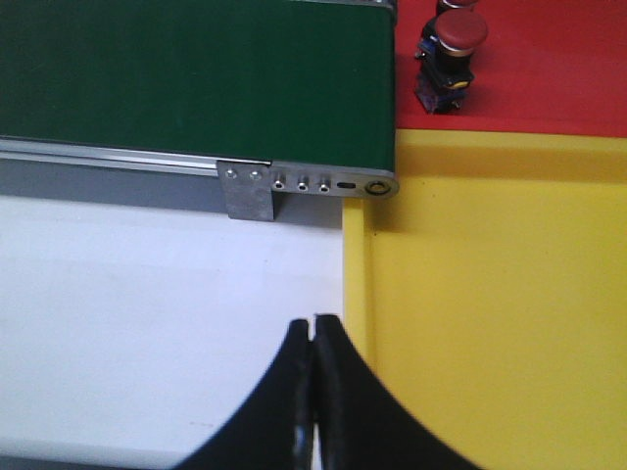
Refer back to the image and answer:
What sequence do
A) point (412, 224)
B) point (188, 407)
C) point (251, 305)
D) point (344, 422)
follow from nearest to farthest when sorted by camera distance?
point (344, 422) < point (188, 407) < point (251, 305) < point (412, 224)

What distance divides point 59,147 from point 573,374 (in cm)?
35.0

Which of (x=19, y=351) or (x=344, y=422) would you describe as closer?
(x=344, y=422)

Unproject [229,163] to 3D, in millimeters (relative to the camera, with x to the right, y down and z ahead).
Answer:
(-50, -37, 298)

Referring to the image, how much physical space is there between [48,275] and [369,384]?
0.312 meters

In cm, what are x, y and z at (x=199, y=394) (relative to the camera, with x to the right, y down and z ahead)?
(-6.8, 10.5, 29.8)

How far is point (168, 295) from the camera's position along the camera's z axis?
0.327 meters

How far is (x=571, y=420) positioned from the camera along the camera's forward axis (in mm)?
294

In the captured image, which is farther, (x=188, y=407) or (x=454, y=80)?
(x=454, y=80)

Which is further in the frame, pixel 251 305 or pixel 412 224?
pixel 412 224

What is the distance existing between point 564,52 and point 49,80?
43.0 centimetres

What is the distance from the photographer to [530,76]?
43.2cm

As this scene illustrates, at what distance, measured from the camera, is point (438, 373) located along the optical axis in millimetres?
306

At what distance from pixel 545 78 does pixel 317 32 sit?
21.8cm

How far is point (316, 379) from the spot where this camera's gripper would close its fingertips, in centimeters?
2.7

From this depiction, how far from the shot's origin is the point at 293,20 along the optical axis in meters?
0.355

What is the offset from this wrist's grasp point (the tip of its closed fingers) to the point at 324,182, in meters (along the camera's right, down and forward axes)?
(0.006, -0.058, 0.185)

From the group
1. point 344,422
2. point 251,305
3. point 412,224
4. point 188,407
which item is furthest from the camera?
point 412,224

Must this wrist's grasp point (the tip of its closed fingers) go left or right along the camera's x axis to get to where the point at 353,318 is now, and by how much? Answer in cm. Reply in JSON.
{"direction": "right", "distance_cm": 2.3}

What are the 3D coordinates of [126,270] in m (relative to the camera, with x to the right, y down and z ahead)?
(-0.127, 0.033, 0.335)

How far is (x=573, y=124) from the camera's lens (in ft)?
1.210

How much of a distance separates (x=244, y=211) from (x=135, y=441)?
0.521 feet

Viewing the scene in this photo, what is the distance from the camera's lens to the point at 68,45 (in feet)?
1.100

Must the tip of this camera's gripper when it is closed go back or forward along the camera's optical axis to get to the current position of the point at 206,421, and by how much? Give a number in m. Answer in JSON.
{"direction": "forward", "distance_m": 0.174}

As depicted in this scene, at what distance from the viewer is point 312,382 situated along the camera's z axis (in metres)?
0.088

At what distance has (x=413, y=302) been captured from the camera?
1.073ft

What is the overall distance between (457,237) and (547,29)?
0.252m
